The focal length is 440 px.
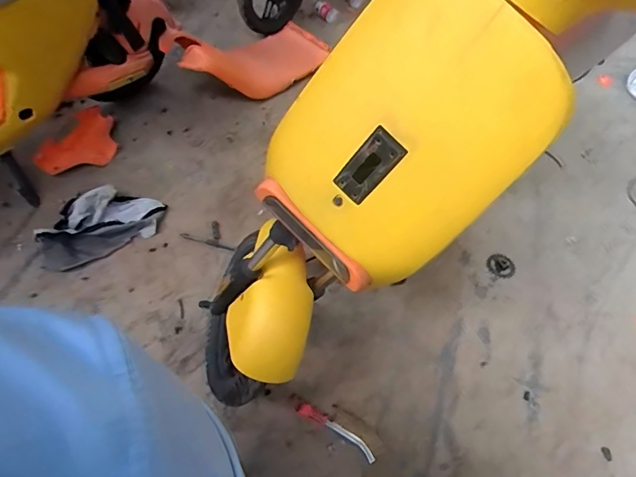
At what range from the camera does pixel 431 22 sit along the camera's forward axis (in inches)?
18.57

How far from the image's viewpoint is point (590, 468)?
3.396 feet

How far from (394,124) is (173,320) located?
849 millimetres

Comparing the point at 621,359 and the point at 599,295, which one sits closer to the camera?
the point at 621,359

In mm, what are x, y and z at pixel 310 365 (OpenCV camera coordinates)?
(-18, 317, 1109)

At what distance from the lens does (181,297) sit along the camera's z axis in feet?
3.881

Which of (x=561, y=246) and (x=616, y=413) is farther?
(x=561, y=246)

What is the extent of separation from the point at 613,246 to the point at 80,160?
5.479 ft

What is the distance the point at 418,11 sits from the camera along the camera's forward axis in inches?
18.65

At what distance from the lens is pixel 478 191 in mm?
557

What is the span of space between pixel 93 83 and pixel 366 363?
44.03 inches

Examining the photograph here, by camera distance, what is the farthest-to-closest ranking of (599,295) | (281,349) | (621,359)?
(599,295) > (621,359) > (281,349)

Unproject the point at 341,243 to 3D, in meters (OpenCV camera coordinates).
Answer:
(0.034, 0.007, 0.631)

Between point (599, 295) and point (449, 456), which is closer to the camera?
point (449, 456)

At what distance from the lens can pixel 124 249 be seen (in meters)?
1.253

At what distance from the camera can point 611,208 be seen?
146.9 centimetres

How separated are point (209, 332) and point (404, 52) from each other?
33.16 inches

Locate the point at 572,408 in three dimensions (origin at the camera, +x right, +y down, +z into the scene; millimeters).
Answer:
(621, 416, 1084)

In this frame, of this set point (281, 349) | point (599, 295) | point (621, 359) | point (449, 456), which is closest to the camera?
point (281, 349)

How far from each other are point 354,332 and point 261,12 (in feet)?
4.517

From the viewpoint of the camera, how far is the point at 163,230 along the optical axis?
1297mm

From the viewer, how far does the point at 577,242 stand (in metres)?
1.376

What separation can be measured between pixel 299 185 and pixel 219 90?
1143mm
